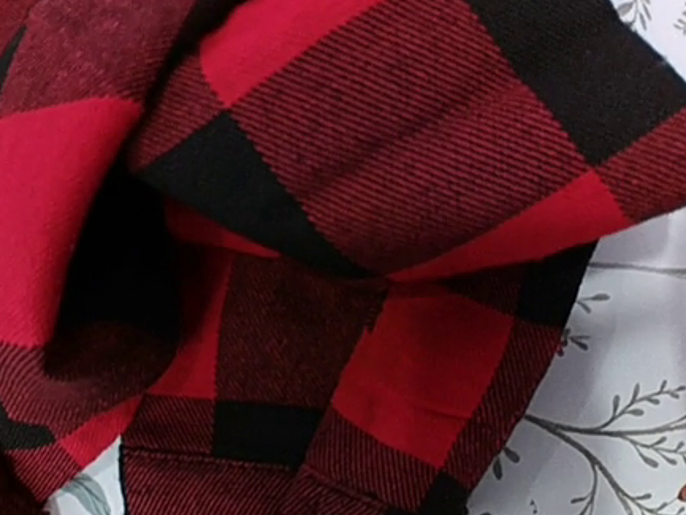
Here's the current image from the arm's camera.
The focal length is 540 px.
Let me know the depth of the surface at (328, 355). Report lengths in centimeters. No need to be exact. 11 cm from the camera.
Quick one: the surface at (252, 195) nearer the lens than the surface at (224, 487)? Yep
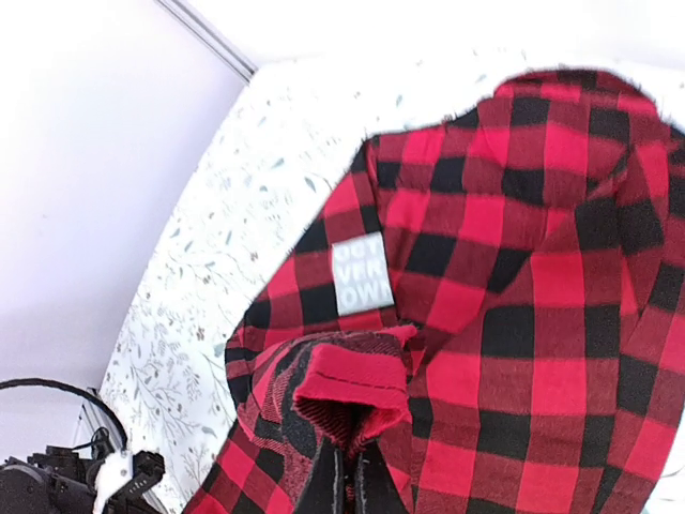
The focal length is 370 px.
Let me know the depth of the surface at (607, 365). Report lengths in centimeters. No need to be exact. 20 cm from the camera.
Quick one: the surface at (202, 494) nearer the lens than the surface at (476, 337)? Nope
